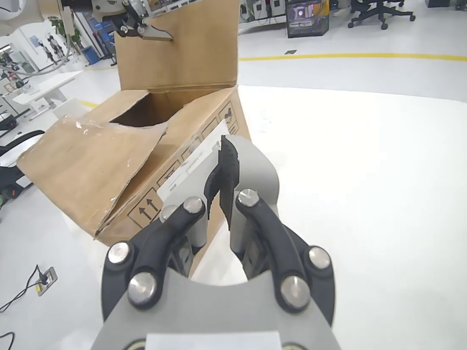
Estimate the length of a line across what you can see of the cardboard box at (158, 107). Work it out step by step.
Real size ~ 29.7 cm
Endpoints: (51, 200), (237, 40)
Apparent size = sqrt((237 - 51)**2 + (200 - 40)**2) = 245 px
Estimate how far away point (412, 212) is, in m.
0.24
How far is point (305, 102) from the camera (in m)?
0.47
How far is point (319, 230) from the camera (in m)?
0.26
